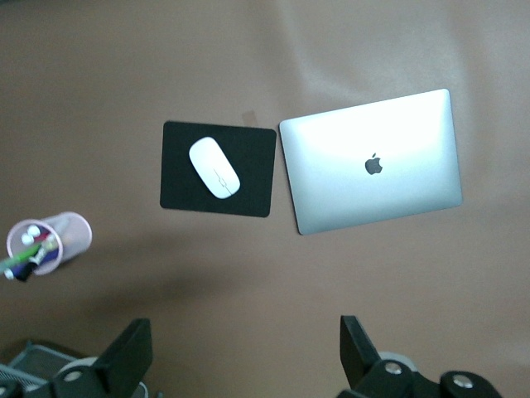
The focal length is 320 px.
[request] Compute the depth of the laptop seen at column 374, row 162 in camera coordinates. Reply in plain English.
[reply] Roughly 22.6 inches.
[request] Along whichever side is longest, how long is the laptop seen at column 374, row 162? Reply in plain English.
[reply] That's around 11.9 inches.
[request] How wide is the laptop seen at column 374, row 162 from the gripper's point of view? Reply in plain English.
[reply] It measures about 8.2 inches.
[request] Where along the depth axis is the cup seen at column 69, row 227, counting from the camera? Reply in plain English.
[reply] Roughly 22.5 inches.
